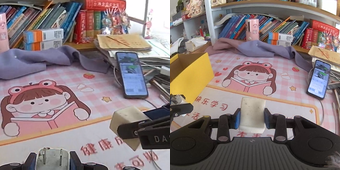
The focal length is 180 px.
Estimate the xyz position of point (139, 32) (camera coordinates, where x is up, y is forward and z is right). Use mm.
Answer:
(256, 814, 267)

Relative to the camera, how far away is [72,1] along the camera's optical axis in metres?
0.785

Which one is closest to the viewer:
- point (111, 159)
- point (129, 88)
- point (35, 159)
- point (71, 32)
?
point (35, 159)

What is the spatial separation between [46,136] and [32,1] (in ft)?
2.108

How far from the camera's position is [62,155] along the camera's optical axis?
0.404 ft

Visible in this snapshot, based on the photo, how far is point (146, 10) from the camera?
723 mm

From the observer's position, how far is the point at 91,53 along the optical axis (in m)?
0.735

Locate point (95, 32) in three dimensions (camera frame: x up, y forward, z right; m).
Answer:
(0.251, 0.830, 0.054)

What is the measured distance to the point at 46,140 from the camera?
0.325 meters

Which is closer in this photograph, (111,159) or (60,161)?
(60,161)

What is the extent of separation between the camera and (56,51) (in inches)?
24.18

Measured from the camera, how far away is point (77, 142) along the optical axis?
329 mm

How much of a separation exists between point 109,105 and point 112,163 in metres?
0.180

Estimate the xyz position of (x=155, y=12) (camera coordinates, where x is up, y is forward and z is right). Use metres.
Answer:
(0.503, 1.098, 0.491)

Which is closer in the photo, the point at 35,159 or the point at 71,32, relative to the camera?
the point at 35,159

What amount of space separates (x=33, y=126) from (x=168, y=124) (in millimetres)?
283

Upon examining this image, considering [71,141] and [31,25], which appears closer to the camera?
[71,141]

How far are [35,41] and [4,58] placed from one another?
15.4 cm

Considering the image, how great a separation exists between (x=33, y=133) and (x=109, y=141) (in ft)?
0.504

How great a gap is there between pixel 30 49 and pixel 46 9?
0.582 ft

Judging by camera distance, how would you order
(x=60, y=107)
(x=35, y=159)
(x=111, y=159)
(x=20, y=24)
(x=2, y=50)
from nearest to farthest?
(x=35, y=159)
(x=111, y=159)
(x=60, y=107)
(x=2, y=50)
(x=20, y=24)

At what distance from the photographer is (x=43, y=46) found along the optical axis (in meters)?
0.649

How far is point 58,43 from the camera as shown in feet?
2.220
